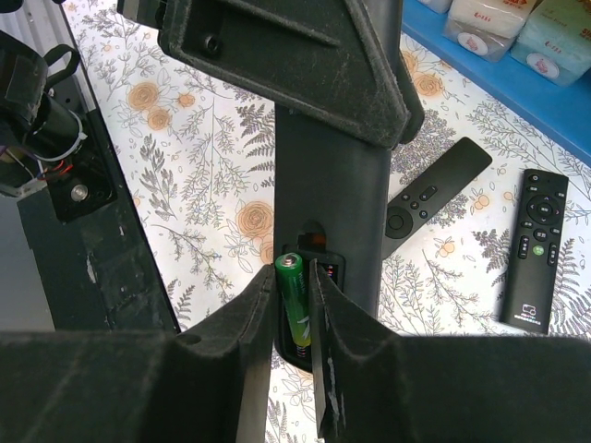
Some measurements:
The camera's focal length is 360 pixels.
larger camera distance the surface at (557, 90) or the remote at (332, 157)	surface at (557, 90)
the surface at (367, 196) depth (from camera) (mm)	133
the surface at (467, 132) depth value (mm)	375
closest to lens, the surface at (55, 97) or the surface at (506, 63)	surface at (506, 63)
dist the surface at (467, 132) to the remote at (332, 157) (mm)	302
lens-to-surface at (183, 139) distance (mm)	413
